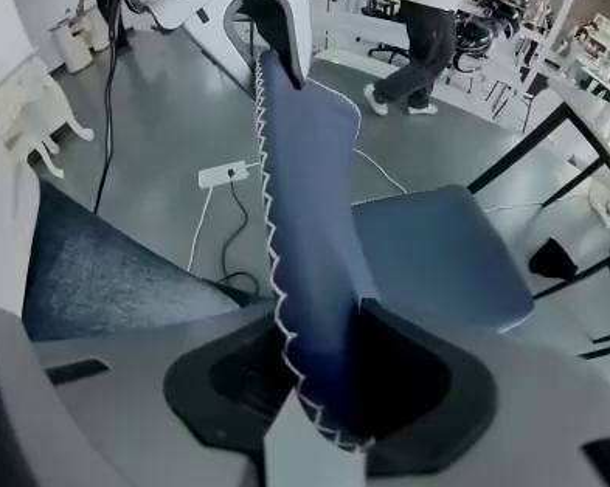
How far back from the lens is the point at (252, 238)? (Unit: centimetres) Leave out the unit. 106
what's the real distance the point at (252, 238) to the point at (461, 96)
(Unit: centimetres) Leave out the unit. 240
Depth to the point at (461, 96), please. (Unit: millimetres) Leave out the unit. 1730
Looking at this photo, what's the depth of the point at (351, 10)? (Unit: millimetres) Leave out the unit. 2439
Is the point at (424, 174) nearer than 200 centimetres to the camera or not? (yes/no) Yes.
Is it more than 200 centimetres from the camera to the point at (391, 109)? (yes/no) No.
